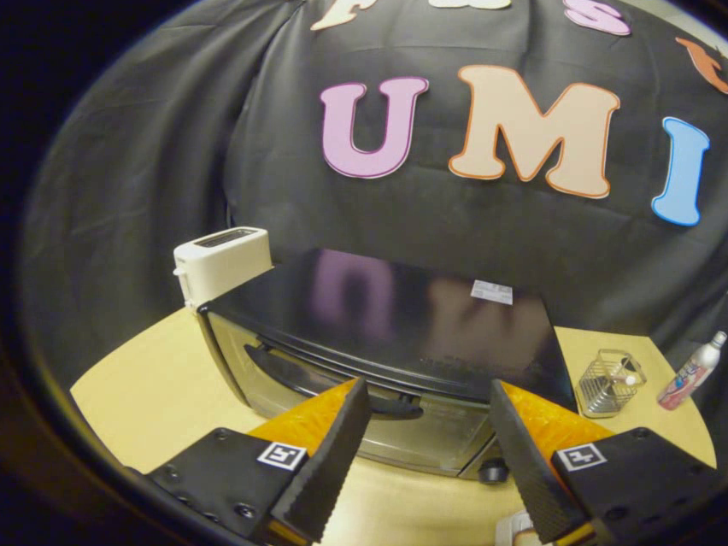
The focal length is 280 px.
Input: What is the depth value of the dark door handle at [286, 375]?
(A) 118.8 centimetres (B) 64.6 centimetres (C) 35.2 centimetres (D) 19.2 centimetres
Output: D
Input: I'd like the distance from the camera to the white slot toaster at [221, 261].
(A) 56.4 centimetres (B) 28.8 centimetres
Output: A
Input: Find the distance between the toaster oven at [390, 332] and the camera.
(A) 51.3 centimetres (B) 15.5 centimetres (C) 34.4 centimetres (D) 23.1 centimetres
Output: D
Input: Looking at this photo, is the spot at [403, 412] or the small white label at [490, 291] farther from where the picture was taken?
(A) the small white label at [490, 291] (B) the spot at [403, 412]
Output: A
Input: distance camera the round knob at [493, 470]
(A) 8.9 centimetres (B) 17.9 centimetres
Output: B
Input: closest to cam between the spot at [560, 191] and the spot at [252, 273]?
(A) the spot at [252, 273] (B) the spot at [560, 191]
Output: B
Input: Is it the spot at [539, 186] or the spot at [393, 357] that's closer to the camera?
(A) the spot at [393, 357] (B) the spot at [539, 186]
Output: A
